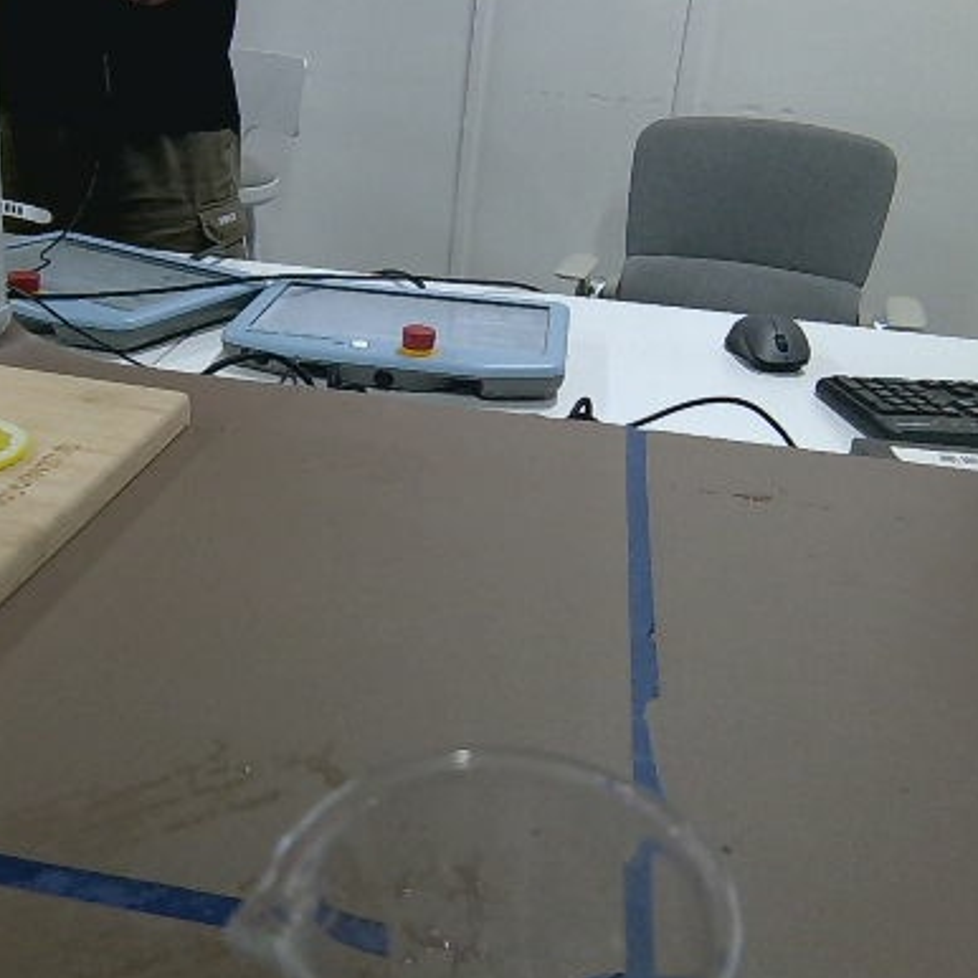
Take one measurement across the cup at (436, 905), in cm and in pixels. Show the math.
Physical size ≈ 12.9 cm
Endpoints: (241, 905), (736, 905)
Apparent size = 736 − 241 = 495 px
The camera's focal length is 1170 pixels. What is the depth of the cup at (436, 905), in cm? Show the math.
Depth = focal length × physical size / apparent size = 1170 × 12.9 / 495 = 30.5 cm
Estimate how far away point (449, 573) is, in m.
0.482
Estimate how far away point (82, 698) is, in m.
0.384
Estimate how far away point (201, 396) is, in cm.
64.9
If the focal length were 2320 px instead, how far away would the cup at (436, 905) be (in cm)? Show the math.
Depth = focal length × physical size / apparent size = 2320 × 12.9 / 495 = 60.5 cm
